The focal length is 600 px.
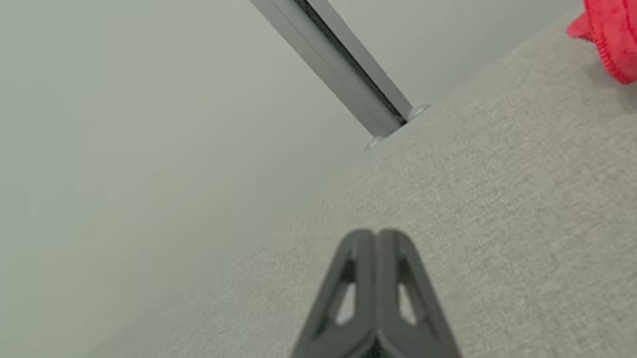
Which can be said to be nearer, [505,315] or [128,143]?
[505,315]

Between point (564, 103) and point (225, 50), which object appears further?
point (225, 50)

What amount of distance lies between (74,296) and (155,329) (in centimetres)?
52.9

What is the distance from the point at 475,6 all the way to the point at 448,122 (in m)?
0.34

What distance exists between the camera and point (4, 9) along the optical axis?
71.5 cm

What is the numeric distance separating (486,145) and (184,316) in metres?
0.26

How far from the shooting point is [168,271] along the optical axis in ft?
2.94

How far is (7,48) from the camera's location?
0.74 meters

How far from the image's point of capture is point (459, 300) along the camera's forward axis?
24.6cm

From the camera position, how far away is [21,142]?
31.66 inches

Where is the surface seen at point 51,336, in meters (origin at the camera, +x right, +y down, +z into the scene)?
(-0.433, 0.258, 0.993)

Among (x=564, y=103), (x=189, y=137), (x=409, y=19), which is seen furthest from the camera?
(x=189, y=137)

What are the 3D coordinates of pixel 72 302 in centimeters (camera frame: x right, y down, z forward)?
(-38.0, 19.3, 94.8)

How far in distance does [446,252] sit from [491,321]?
0.06m

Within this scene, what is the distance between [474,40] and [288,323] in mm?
481

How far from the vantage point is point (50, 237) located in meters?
0.88

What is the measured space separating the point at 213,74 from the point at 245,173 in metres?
0.14

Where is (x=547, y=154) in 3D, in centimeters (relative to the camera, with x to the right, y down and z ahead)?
(11.0, -1.2, 27.6)

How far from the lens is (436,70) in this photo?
0.72 m

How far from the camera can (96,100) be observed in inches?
30.13

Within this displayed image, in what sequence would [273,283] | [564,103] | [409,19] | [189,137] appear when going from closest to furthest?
1. [564,103]
2. [273,283]
3. [409,19]
4. [189,137]

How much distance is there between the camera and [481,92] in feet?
1.29
